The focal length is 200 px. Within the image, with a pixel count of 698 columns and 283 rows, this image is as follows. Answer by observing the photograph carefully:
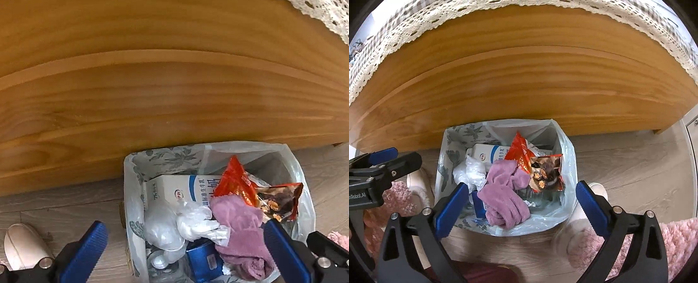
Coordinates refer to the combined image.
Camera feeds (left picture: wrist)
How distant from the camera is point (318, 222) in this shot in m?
0.461

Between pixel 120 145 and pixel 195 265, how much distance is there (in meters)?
0.190

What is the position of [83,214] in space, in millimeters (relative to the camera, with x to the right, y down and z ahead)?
(-193, 145, 353)

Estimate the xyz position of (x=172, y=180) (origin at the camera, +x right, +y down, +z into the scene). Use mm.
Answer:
(-3, 61, 304)

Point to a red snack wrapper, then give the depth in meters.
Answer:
[238, 186], 0.291 meters

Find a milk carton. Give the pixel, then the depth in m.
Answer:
[174, 191], 0.297 m

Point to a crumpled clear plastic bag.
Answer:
(187,223)

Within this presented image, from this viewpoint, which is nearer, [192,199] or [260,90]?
[260,90]

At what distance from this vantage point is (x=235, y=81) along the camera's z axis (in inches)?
6.06

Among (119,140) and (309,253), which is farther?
(119,140)

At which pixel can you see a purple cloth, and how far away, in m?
(238, 233), 0.217 m

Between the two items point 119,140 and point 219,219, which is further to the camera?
point 219,219

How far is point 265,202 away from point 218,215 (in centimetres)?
8.9

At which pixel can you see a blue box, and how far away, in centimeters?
[203, 258], 23.3 centimeters

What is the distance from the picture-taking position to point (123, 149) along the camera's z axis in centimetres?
23.1

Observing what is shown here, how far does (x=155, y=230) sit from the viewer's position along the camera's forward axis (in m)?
0.234

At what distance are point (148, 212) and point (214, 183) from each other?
0.125m

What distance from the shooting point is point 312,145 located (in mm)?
461

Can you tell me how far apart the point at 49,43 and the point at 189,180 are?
0.279 meters

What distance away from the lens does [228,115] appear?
0.208 metres

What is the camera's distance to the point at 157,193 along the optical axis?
0.296 metres

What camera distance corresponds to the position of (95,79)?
11.9cm

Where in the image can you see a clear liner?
[136, 195]
